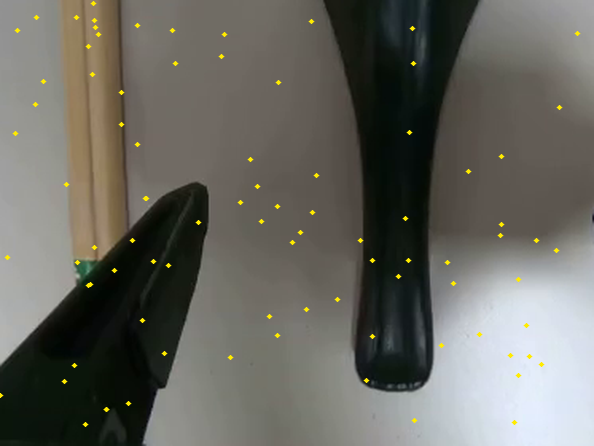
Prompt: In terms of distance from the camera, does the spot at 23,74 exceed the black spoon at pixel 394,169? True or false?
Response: true

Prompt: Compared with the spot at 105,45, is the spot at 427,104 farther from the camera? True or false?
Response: false

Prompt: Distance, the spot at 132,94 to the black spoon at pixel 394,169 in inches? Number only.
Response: 2.9

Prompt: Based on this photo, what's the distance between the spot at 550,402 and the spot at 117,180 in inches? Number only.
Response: 5.8

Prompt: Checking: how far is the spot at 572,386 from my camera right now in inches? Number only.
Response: 6.1

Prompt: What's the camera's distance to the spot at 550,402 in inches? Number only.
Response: 6.2

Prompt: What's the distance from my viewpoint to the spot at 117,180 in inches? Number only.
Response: 6.0

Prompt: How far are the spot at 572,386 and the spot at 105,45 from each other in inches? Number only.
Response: 6.6

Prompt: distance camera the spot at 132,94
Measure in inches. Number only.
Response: 5.8

